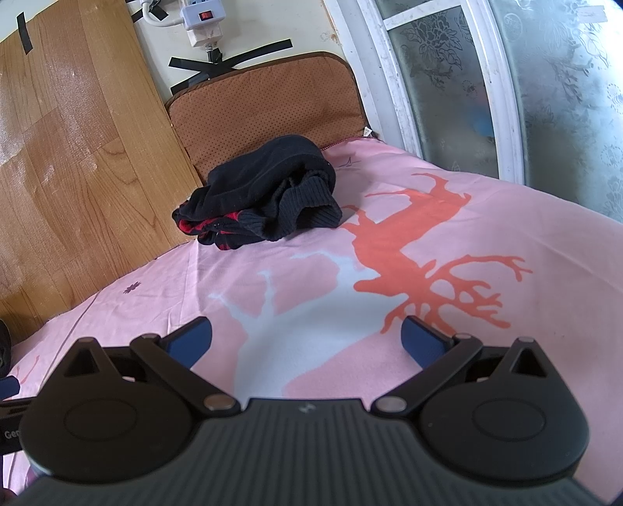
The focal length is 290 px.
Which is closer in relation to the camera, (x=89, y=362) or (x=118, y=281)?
(x=89, y=362)

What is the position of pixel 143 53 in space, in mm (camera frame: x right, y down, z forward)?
(-270, -328, 343)

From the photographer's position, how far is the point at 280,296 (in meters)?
0.214

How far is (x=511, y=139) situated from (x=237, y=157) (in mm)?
383

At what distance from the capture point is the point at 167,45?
35.5cm

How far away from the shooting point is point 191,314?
232mm

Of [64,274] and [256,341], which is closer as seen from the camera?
[256,341]

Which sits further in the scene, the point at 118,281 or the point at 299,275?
the point at 118,281

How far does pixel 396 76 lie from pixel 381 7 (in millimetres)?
142

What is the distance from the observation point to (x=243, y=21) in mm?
389

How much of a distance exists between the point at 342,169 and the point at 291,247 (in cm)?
20.7

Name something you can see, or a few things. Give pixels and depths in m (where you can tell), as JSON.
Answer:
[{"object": "power strip", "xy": [203, 19], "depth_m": 0.313}, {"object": "frosted window", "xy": [525, 97]}, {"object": "brown cushion", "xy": [264, 104], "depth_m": 0.439}]

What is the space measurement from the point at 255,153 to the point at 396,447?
0.401 metres

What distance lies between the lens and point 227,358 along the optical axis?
0.564 feet

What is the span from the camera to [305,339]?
6.51 inches

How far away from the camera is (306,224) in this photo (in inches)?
11.77

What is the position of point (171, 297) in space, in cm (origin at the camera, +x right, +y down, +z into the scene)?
(-14.2, 5.0, 28.1)

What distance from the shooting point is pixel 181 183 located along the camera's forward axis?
1.410 ft
